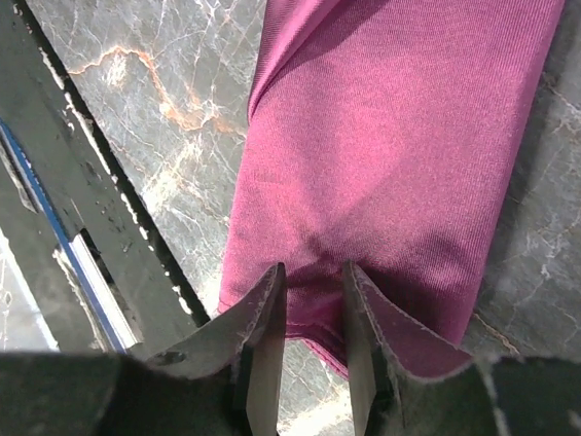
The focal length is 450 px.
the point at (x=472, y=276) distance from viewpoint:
126 millimeters
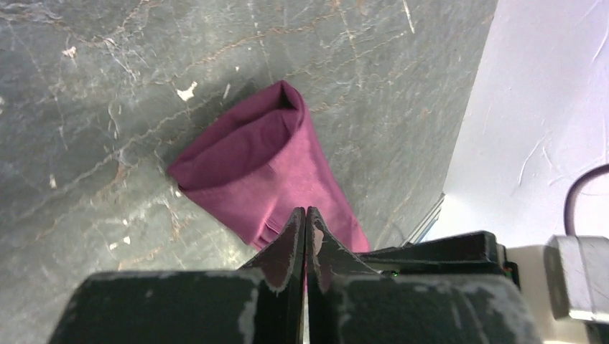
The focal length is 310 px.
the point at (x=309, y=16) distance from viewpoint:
189 millimeters
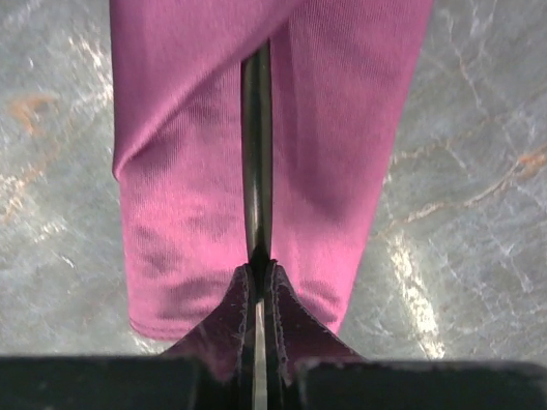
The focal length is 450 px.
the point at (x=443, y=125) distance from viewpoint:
158 millimeters
